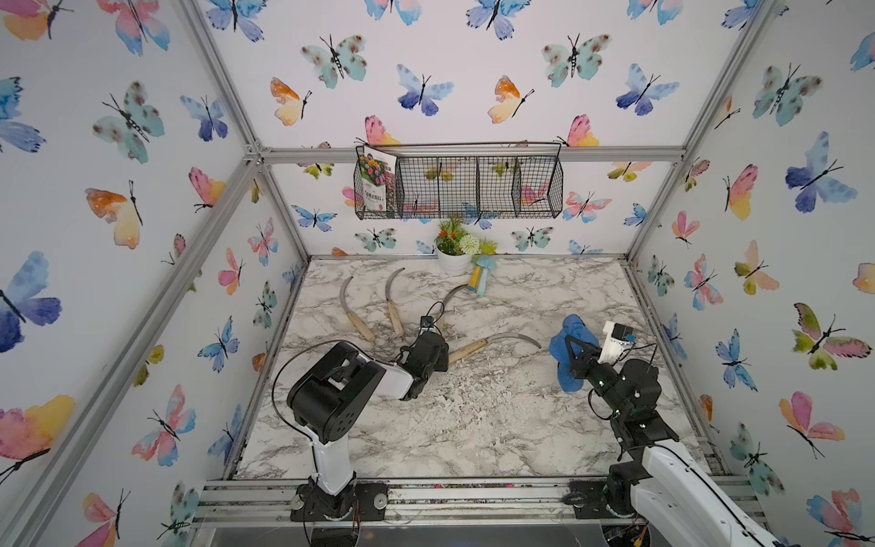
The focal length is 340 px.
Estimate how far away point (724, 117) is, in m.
0.84
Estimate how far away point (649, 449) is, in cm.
57.3
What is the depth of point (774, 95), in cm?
70.9
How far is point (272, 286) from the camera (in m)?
1.07
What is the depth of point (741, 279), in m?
0.79
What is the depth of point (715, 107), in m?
0.84
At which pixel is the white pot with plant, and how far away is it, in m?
(457, 248), 1.071 m
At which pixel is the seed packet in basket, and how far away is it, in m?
(376, 167), 0.895 m
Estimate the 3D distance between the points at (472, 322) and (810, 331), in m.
0.73
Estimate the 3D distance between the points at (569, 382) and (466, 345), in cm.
31.6
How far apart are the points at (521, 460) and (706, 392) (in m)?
0.55
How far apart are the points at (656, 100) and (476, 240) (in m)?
0.58
